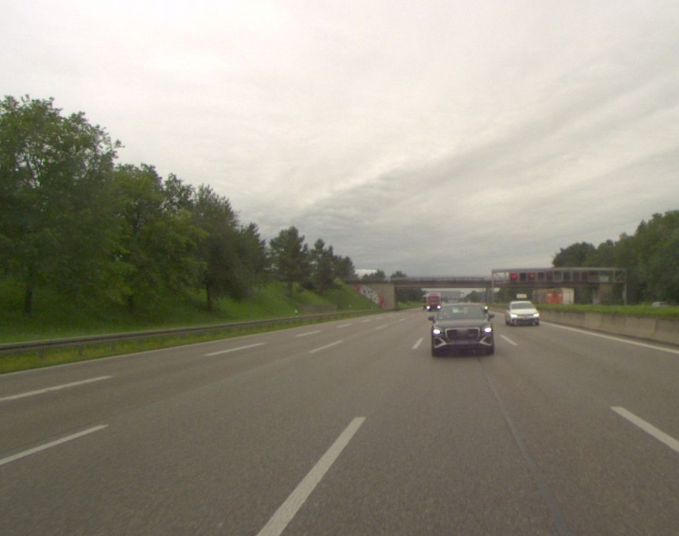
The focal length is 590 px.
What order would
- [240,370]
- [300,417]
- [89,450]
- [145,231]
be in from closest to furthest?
[89,450] < [300,417] < [240,370] < [145,231]

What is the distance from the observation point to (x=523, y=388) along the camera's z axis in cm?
1049

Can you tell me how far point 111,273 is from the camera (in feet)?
133

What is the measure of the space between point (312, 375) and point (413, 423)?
655cm

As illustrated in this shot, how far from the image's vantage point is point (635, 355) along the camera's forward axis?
47.4ft

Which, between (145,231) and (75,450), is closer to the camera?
(75,450)

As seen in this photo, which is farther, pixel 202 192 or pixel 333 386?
pixel 202 192

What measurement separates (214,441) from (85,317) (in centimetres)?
3825

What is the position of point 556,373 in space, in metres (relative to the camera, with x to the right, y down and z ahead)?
(4.83, 2.31, 12.11)

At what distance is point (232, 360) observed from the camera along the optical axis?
19.7m

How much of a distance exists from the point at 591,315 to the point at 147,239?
36.2 metres

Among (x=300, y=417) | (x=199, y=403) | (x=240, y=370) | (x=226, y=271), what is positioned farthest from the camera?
(x=226, y=271)

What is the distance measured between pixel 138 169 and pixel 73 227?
10228 millimetres

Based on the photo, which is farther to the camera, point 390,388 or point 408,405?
point 390,388

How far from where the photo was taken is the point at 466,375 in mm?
12621

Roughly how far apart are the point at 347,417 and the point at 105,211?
32.4m

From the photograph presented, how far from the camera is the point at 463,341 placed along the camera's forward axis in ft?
60.1

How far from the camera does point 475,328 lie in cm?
1842

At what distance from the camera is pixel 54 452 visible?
7.81 meters

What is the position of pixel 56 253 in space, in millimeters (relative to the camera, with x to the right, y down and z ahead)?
(-14936, -632, 36073)

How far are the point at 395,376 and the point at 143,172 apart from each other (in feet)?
154

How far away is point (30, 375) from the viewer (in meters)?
18.2

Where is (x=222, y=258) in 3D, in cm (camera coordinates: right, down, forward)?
(-1089, -76, 6272)
